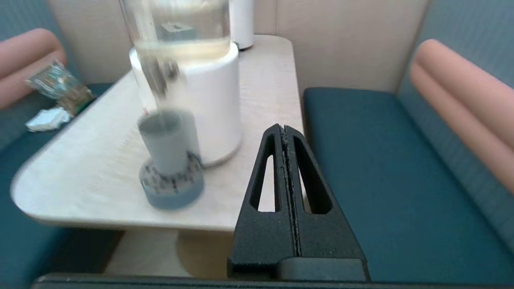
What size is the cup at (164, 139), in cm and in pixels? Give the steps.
Physical size ~ 12.2 cm
Opposite edges: (157, 112), (174, 174)
Size in the image = sqrt((174 - 157)**2 + (174 - 112)**2) = 64 px
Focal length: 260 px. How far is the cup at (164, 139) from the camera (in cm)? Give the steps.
Depth = focal length * physical size / size in the image = 260 * 12.2 / 64 = 49.6 cm
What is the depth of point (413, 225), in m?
0.823
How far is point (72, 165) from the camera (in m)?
0.601
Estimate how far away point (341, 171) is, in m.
1.016
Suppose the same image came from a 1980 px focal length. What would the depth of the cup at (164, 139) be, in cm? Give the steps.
Depth = focal length * physical size / size in the image = 1980 * 12.2 / 64 = 377.4 cm
